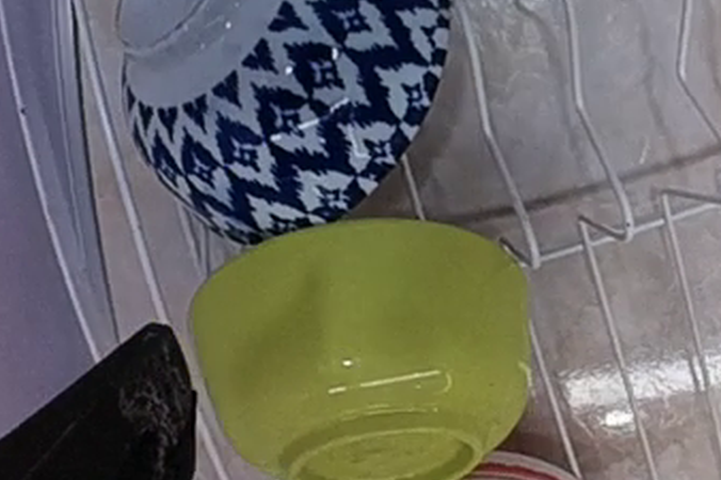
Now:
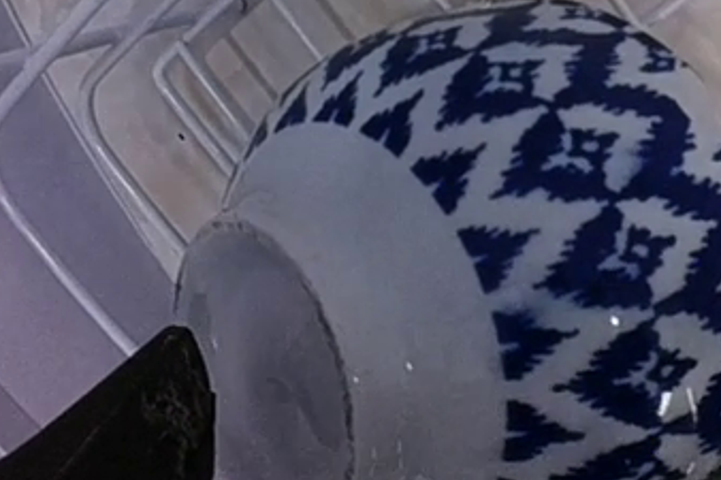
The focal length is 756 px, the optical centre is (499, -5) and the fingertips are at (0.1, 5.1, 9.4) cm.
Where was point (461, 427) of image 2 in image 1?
[258, 5]
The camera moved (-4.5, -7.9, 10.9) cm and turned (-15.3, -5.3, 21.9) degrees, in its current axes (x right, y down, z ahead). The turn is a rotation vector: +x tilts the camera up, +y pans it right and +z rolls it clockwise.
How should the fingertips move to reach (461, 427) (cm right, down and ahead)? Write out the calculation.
Match in image 1: (258, 5)
Lens distortion: significant, but it mostly cancels in the depth
With the camera's turn undone = (258, 5) rotated by (15.3, 5.3, -21.9) degrees = (311, -117)
Disparity in y = -117 - 427 = -544 px
Pixels from centre = -117 - (-5) = -112 px
Depth = (focal length * move down - pixels from centre * move ahead) / disparity = (756 * (-7.9) - (-112) * 10.9) / (-544) = (-5972.4 - (-1220.8)) / (-544) = -4751.6 / (-544) = 8.7 cm
Right of the camera ≈ -0.5 cm
Down from the camera ≈ 5.6 cm
Offset = (right, down, depth) - fingertips = (-0.5, 5.6, 8.7) - (0.1, 5.1, 9.4) = (-0.6, 0.5, -0.7) cm
Between the fingers? yes
